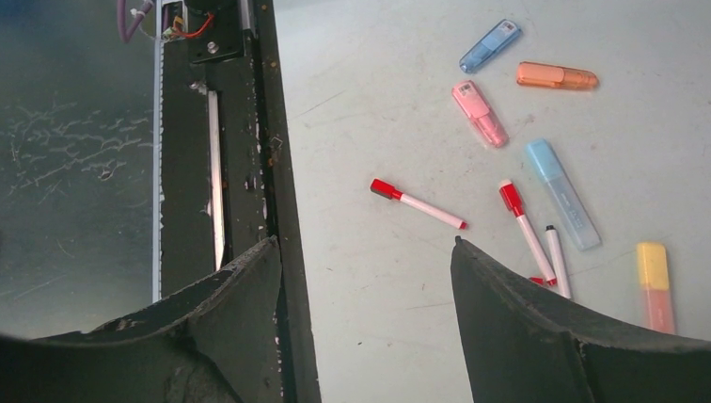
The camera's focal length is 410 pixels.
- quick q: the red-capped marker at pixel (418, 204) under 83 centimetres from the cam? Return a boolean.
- True
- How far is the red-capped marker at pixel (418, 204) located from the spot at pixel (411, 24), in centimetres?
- 23.8 centimetres
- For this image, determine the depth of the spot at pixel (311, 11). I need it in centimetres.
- 52.7 centimetres
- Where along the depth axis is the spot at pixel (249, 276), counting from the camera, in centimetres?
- 10.9 centimetres
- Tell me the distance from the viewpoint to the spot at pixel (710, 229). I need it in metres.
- 0.373 metres
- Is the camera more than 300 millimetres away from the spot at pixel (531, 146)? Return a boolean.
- True
